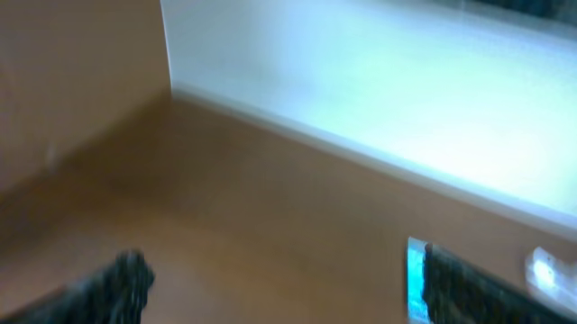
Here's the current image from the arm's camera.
Estimate depth: the surface at (534,139). Answer in metres. Answer in JSON.
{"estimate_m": 0.657}

Estimate depth: the phone at (415,281). Answer in metres. Answer in JSON.
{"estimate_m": 0.534}

Estimate depth: the surface at (350,123). Answer in metres. Answer in JSON.
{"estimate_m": 0.783}

Estimate depth: the surface at (398,256). Answer in metres. Answer in JSON.
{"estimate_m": 0.573}

Estimate depth: the surface at (20,117). Answer in metres. Answer in JSON.
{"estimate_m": 0.482}

Estimate depth: the surface at (261,281). Answer in metres. Answer in JSON.
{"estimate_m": 0.479}

I'd like to know which is nearer the camera: the surface at (174,166) or the surface at (242,81). Answer in JSON.
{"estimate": "surface at (174,166)"}

What's the as-the-crow-flies distance from the phone at (415,281) to the surface at (242,81)? Answer in metres. Answer in JSON.
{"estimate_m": 0.634}

